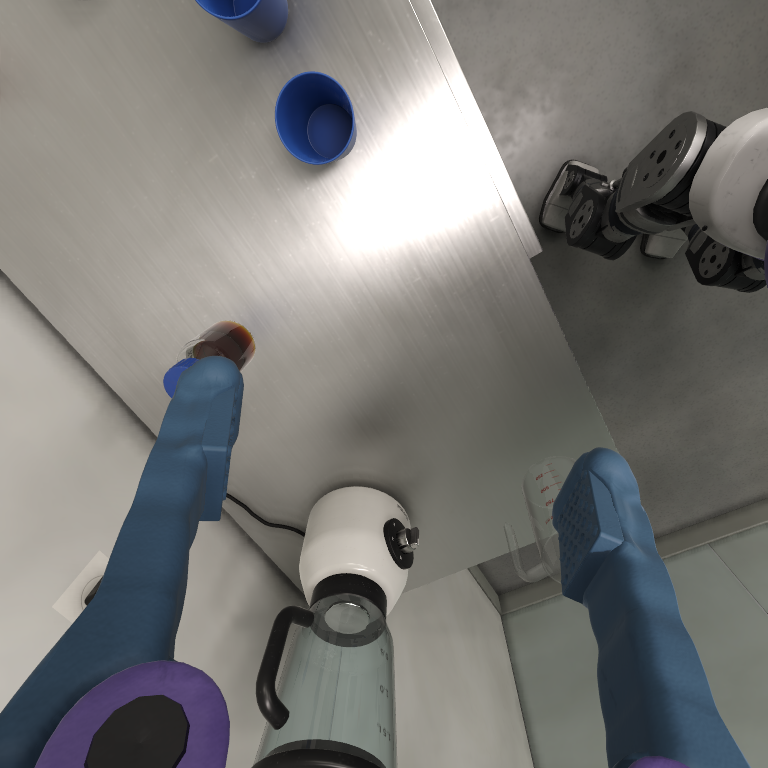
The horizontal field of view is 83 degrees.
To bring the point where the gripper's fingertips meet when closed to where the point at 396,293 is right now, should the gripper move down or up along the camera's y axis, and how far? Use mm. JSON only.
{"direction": "up", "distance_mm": 135}

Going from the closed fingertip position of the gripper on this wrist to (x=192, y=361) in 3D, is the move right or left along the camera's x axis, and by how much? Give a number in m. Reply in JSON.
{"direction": "left", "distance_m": 0.219}

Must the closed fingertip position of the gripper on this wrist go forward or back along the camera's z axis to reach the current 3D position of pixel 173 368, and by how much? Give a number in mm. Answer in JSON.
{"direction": "forward", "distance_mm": 329}

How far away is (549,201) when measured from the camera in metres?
1.290

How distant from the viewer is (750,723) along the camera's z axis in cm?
125.7

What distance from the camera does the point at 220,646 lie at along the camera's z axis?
0.612 m

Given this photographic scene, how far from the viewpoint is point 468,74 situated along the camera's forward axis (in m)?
1.199

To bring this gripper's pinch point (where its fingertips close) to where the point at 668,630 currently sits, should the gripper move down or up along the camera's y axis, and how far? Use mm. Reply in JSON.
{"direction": "down", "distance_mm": 28}

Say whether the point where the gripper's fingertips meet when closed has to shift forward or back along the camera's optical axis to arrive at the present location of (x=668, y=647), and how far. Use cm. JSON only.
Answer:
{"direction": "back", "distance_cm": 5.9}

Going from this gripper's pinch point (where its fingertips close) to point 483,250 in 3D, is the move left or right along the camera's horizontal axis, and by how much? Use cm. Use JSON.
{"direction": "right", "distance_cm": 11.6}

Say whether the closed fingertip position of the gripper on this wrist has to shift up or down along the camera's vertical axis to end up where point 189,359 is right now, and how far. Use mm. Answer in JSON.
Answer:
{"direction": "up", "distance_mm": 45}

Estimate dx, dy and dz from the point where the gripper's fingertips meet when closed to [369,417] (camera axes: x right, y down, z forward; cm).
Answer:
(-2.8, 3.2, 50.5)

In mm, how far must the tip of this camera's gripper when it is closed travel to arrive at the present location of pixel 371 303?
451

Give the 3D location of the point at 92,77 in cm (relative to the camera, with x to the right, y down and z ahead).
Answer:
(-32.2, -33.9, 47.6)

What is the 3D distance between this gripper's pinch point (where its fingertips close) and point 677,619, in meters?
0.077

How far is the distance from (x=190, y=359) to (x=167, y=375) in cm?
3.0

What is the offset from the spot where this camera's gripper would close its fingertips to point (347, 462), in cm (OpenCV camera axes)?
(-6.4, 10.5, 54.0)

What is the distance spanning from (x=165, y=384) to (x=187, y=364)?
3.4cm

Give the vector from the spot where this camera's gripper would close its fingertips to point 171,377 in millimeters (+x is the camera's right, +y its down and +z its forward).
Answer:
(-238, -25, 333)
